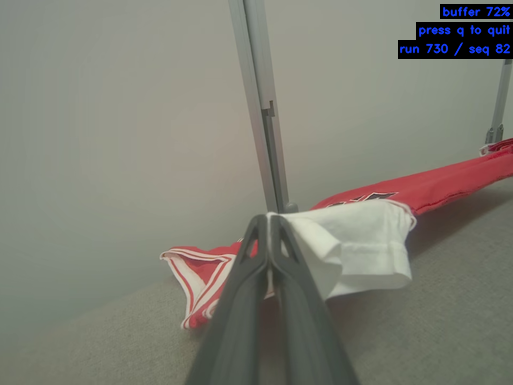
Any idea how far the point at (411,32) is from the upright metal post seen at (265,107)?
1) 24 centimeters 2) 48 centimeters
2
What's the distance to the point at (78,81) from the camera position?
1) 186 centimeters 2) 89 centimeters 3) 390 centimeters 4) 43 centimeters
4
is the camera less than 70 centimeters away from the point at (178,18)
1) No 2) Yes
2
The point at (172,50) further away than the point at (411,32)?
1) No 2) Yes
1
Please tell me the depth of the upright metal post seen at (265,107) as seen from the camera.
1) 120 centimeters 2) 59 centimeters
2
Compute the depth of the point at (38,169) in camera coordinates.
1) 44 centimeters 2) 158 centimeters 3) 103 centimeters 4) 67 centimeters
1
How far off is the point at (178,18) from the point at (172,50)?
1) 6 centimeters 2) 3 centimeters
1
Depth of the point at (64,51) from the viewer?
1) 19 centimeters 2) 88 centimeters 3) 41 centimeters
3
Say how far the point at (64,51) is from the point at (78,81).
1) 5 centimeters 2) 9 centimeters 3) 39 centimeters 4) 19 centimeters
1
